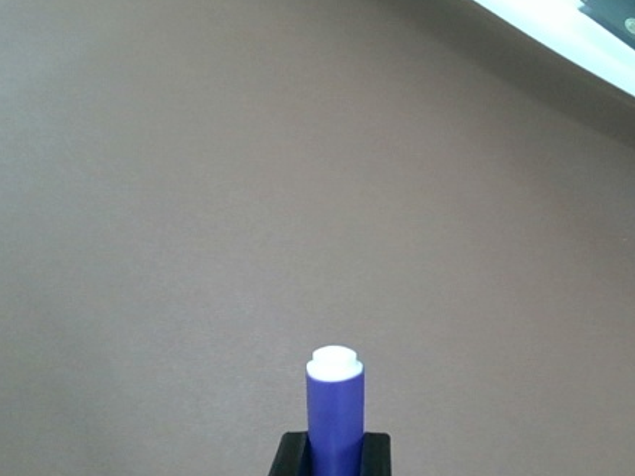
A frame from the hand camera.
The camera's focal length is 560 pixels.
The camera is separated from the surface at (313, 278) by 338 mm.
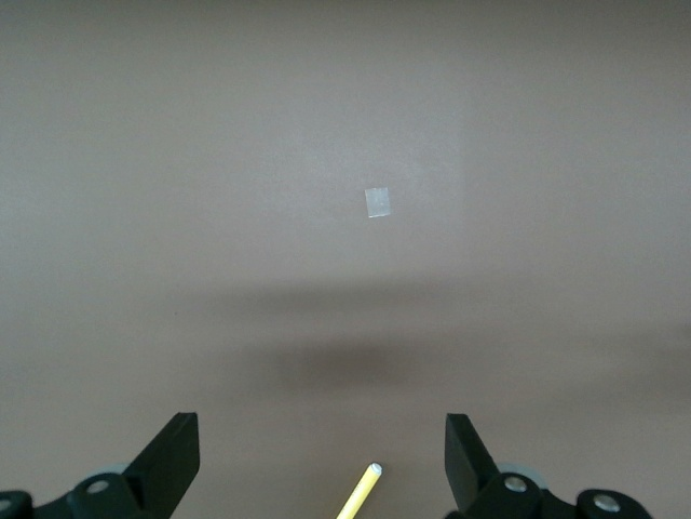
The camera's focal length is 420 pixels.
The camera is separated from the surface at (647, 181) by 440 mm.
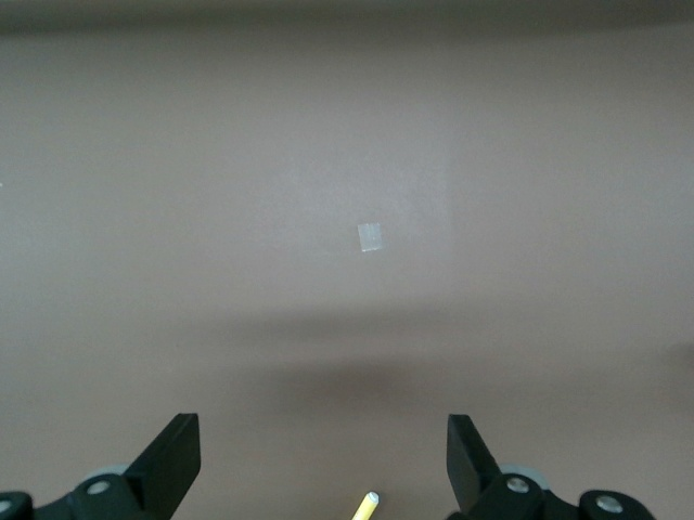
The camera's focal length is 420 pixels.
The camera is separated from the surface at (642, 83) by 461 mm.
